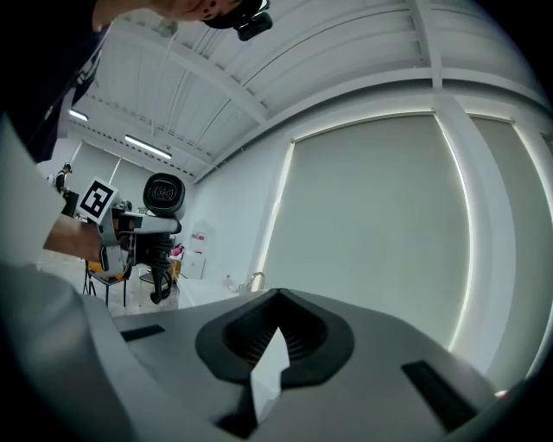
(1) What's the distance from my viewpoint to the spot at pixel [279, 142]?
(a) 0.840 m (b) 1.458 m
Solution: (b)
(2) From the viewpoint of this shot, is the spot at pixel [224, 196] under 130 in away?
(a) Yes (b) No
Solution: (a)
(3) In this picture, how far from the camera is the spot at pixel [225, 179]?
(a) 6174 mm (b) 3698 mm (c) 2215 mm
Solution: (c)
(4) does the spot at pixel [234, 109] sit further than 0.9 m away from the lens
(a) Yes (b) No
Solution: (a)
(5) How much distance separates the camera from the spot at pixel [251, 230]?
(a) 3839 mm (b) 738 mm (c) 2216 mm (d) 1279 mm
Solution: (d)
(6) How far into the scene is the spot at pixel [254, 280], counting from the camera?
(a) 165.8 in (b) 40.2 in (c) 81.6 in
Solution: (b)
